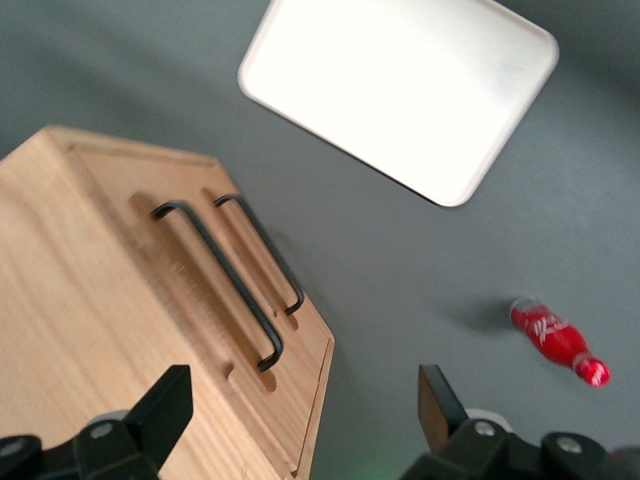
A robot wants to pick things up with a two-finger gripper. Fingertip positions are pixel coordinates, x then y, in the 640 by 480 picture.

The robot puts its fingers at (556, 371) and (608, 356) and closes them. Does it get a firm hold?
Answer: Yes

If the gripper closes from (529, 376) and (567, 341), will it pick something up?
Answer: No

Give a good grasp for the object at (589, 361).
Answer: [[558, 367], [604, 352]]

